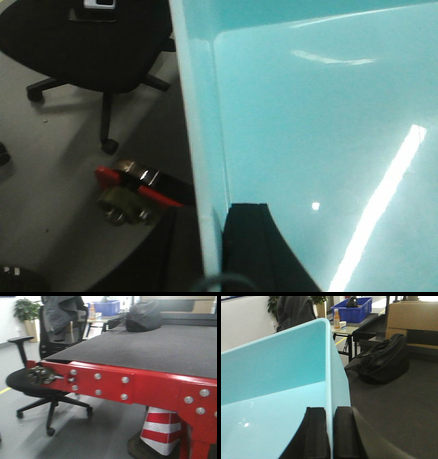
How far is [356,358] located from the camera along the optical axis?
0.960 meters

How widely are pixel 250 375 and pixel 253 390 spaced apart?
0.113ft

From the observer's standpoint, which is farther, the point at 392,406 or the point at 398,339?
the point at 398,339

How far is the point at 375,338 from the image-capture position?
117.0 cm

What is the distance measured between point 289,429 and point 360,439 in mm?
196

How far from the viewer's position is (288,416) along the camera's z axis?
26.2cm

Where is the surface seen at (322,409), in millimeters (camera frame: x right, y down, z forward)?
(-5, 23, 101)

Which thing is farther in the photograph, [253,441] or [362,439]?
[253,441]

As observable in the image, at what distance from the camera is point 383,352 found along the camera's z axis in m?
0.811

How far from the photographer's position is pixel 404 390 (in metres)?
0.748

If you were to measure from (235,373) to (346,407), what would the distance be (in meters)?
0.230

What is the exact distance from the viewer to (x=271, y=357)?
0.842ft

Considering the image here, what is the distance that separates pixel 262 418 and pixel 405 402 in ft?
1.917

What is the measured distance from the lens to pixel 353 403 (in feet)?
2.309

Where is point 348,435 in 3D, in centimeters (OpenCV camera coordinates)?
(0.9, 3.2, 8.4)

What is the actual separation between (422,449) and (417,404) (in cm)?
19.7

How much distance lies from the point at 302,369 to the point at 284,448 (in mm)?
116

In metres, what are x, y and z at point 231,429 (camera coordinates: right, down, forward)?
(-0.160, 0.094, 0.274)

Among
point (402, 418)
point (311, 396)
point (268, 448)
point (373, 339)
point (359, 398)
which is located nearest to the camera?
point (268, 448)

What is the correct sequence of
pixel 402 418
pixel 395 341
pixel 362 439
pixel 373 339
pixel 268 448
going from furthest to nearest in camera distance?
pixel 373 339 > pixel 395 341 > pixel 402 418 > pixel 268 448 > pixel 362 439

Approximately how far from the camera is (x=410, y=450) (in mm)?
511

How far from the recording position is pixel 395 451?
0.224 feet

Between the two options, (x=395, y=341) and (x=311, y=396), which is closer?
(x=311, y=396)
